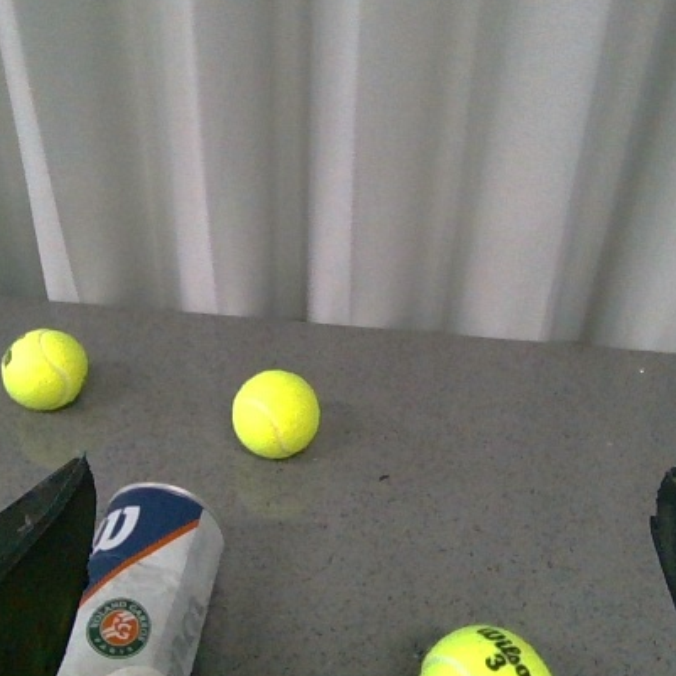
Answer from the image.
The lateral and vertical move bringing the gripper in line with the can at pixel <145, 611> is 8.8 centimetres left and 21.2 centimetres down.
